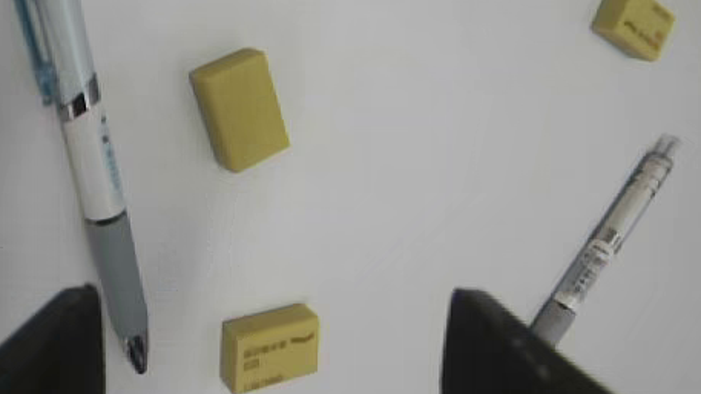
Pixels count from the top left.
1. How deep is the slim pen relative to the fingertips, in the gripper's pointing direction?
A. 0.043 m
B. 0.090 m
B
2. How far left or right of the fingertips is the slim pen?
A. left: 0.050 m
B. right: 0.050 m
A
